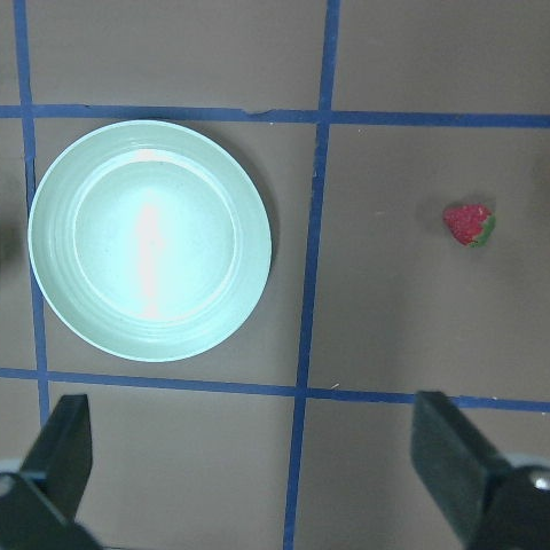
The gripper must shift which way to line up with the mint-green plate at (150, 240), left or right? Left.
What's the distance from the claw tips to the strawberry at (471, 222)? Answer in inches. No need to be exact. Roughly 12 in.
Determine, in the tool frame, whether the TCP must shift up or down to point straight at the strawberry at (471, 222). Up.
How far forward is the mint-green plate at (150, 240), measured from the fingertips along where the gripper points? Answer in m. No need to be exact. Roughly 0.29 m.
